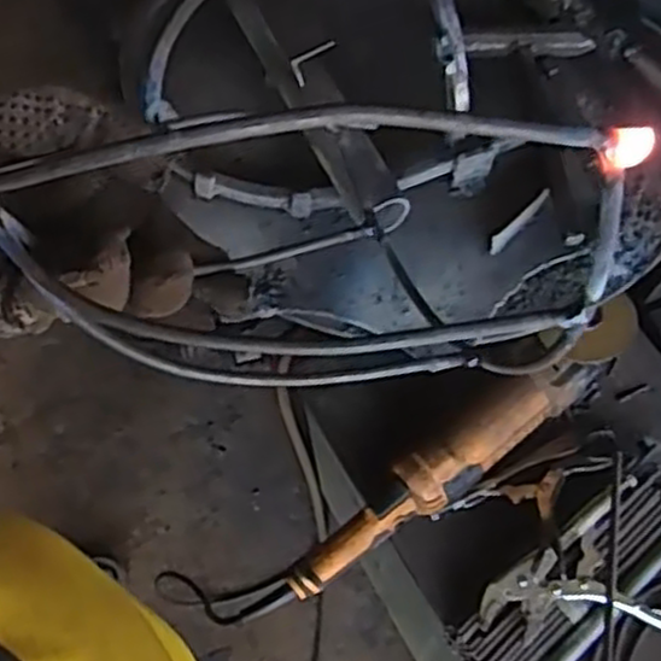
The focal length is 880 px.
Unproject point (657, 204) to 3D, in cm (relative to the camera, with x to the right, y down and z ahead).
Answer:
(21.6, -8.3, 59.1)

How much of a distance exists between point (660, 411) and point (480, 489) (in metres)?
0.190

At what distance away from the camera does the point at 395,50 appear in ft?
2.121

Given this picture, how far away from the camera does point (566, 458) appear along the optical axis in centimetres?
80.3

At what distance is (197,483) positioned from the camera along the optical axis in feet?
4.401

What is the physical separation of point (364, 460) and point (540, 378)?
18.4cm

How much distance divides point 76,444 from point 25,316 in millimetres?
1053

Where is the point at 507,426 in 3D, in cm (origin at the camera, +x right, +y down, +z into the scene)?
(15.4, 8.4, 77.0)

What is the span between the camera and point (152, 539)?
1.309 m

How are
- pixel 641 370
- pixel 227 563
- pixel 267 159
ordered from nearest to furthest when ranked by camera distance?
pixel 267 159
pixel 641 370
pixel 227 563

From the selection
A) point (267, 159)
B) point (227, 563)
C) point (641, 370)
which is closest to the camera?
point (267, 159)

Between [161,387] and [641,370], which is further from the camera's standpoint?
[161,387]

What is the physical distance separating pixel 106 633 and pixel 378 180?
292mm

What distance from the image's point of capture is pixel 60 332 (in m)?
1.411

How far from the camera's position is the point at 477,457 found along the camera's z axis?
0.759 m

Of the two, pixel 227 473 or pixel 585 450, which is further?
pixel 227 473

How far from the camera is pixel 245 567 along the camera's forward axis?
50.25 inches

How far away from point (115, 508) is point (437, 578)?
706 mm

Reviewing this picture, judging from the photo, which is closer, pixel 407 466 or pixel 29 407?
pixel 407 466

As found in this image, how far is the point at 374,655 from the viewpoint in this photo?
47.84 inches

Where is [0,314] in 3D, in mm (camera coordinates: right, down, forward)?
(-140, -7, 371)

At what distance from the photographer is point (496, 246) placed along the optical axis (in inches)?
21.41

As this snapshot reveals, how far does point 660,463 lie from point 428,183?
1.336 feet
